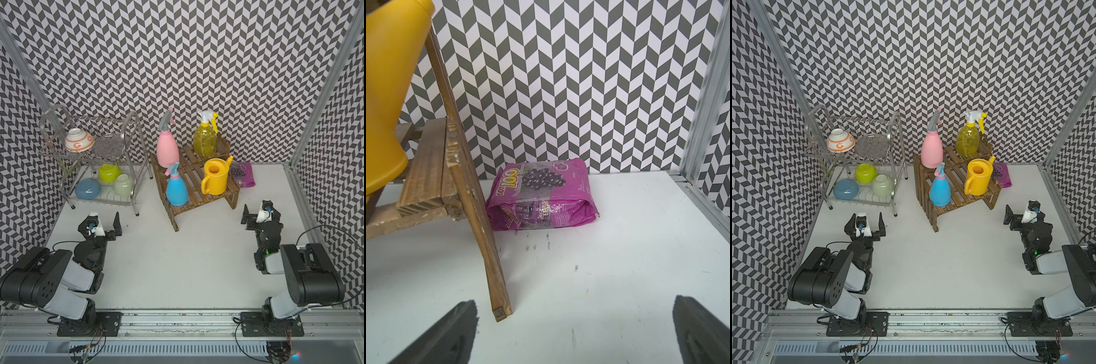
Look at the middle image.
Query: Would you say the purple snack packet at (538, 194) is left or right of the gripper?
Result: I'm going with left.
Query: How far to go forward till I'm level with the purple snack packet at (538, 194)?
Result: Estimated 21.0 centimeters.
